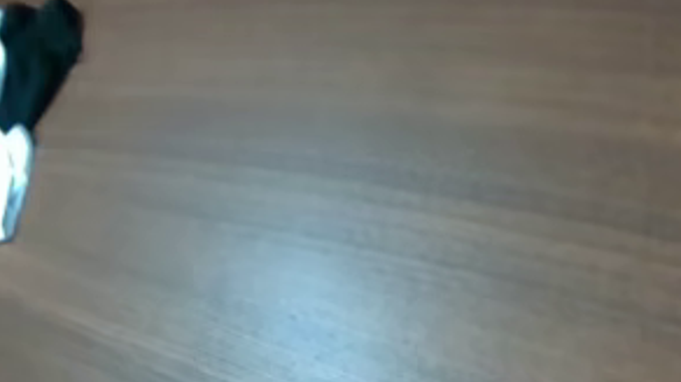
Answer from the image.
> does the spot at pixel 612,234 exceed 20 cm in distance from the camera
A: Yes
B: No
A
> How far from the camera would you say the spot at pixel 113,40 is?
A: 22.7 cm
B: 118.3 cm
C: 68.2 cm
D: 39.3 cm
C
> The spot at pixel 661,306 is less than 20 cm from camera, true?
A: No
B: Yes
A
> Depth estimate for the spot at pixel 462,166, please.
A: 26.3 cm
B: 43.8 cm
B
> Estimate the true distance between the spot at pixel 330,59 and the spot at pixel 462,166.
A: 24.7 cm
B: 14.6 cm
B
